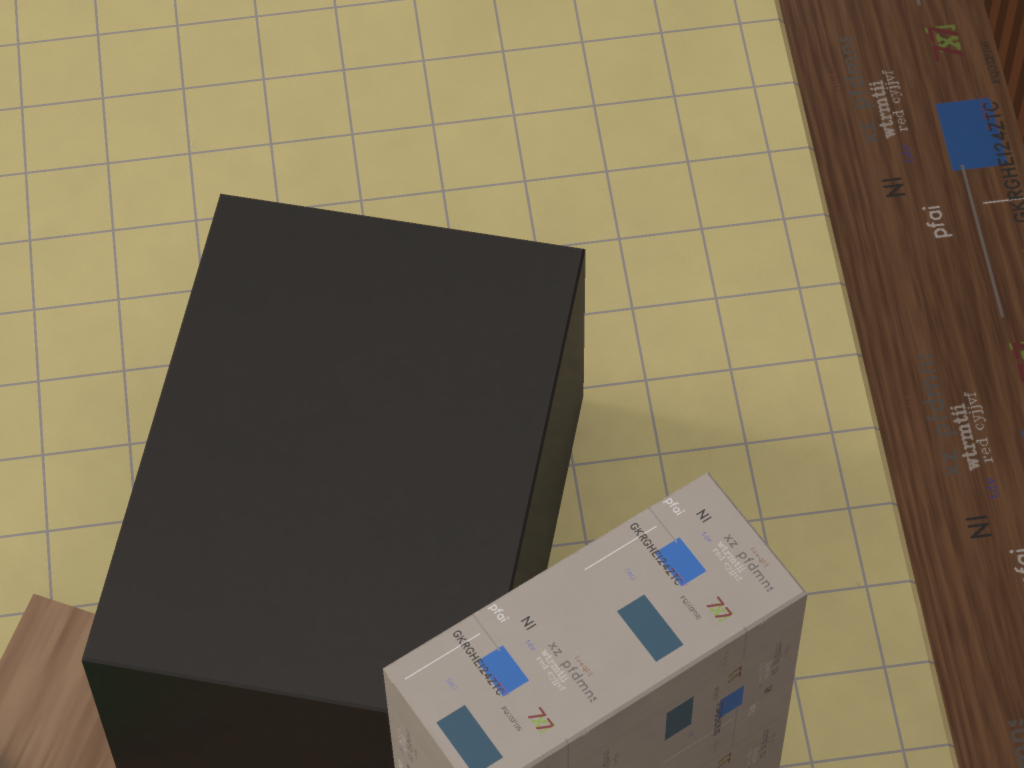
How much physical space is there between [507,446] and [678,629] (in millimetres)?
153

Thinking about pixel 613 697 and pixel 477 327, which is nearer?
pixel 613 697

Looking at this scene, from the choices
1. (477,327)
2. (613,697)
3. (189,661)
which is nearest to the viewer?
(613,697)

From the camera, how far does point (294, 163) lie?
3.225 feet

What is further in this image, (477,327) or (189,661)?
(477,327)

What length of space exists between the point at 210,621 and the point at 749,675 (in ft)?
0.55

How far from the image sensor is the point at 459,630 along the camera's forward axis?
0.68 metres

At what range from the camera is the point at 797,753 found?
868 millimetres

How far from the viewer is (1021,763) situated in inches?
68.75

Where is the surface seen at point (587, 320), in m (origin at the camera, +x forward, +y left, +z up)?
(0.949, -0.025, 0.021)

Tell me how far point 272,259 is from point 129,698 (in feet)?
0.46

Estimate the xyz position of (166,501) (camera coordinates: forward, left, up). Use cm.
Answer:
(81.5, 9.7, -3.3)

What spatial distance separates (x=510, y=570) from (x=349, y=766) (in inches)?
2.92

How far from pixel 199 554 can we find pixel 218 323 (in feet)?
0.25

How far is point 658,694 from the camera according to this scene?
26.65 inches

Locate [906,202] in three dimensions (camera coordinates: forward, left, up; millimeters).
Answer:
(1961, -268, 123)

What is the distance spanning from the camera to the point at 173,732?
2.694 ft

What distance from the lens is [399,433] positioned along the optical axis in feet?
2.71

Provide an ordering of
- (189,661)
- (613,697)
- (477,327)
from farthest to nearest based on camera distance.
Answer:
(477,327), (189,661), (613,697)

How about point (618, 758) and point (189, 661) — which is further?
point (189, 661)

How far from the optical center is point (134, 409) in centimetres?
93.3

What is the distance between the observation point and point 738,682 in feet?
2.31

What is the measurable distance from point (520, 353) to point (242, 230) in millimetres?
94
